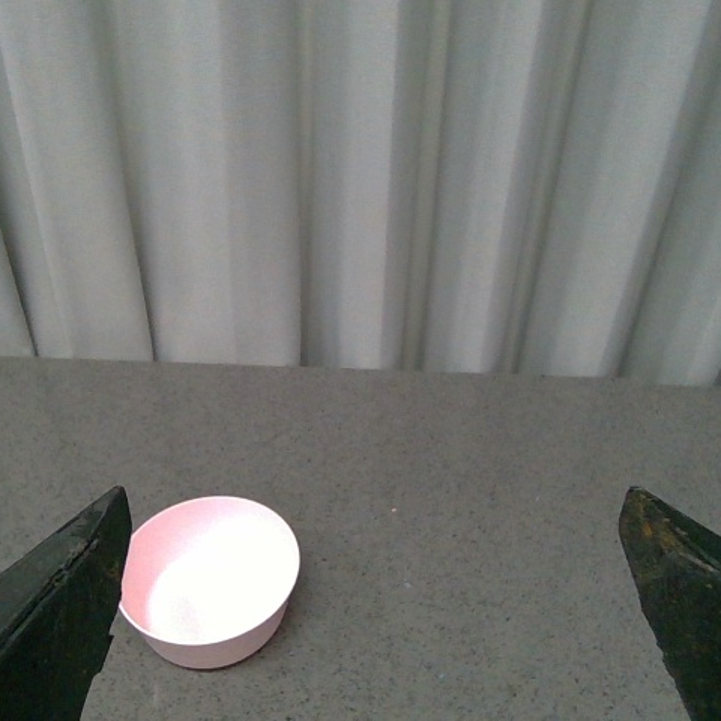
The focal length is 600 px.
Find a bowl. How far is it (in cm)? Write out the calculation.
Pixel: (212, 567)
Edges: (187, 665), (229, 496)
Size in the image = sqrt((229 - 187)**2 + (665 - 496)**2) = 174 px
Physical size ~ 11.9 cm
Depth = focal length * physical size / size in the image = 600 * 11.9 / 174 = 41.0 cm
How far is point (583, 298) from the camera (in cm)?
67.9
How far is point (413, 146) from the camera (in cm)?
60.1
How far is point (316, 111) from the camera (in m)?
0.60
